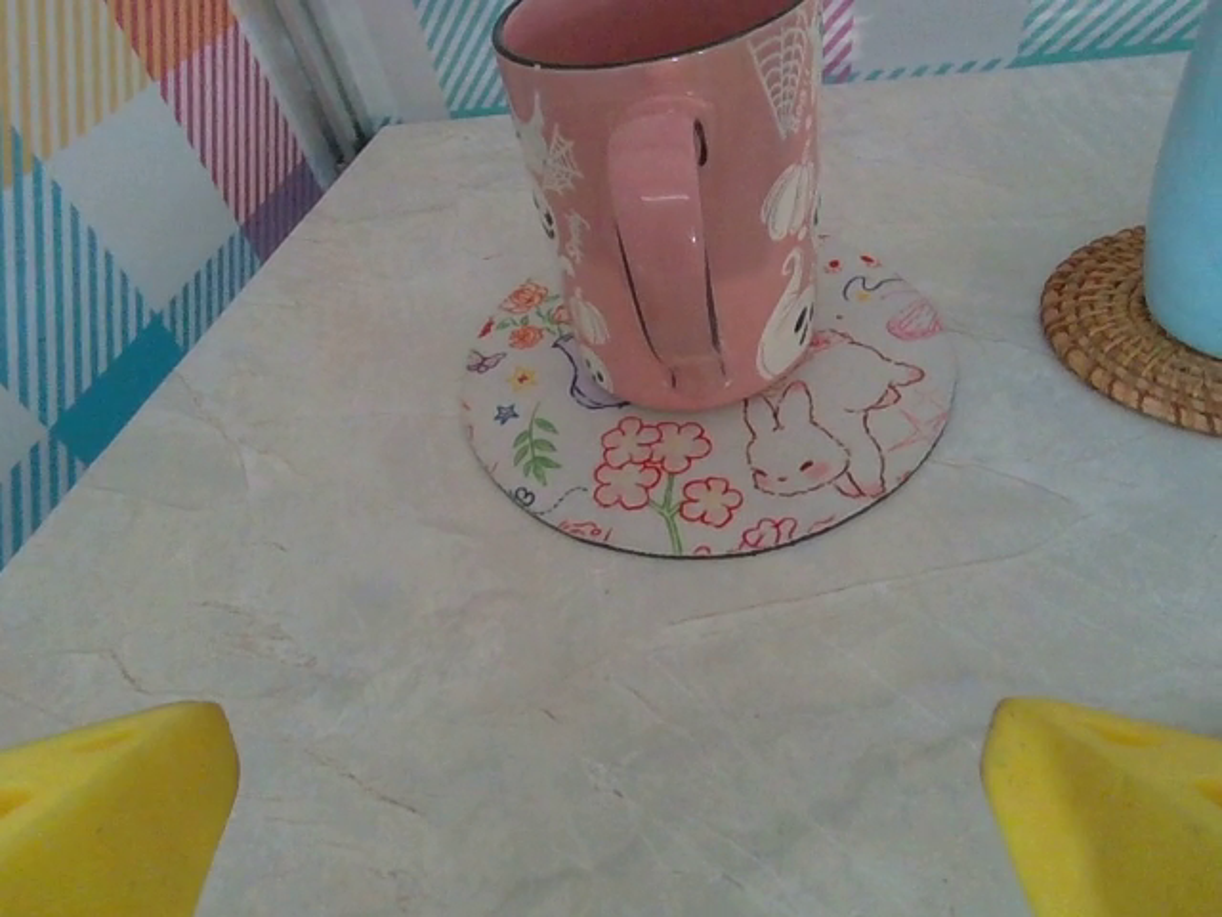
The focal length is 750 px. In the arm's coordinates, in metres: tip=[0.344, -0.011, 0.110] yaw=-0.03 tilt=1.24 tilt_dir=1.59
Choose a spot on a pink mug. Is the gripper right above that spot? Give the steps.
Pink mug: pixel (659, 191)
Where the gripper would land: below the picture
Gap right in the picture ≈ 0.016 m
Gap up in the picture ≈ 0.107 m
Picture right, in the arm's axes = (cos(yaw), sin(yaw)) = (cos(-0.03), sin(-0.03)) = (1.000, -0.030)
Picture up, in the arm's axes = (-sin(yaw), cos(yaw)) = (0.030, 1.000)
Move = gap right × picture right + gap up × picture up = 0.016 × (1.000, -0.030) + 0.107 × (0.030, 1.000) = (0.019, 0.107) m
New position = tip + move = (0.344, -0.011) + (0.019, 0.107) = (0.363, 0.096) m
Distance to move = √(0.019² + 0.107²) = 0.109 m
Lined up (within 0.02 m)? 0.109 ≥ 0.02, so no
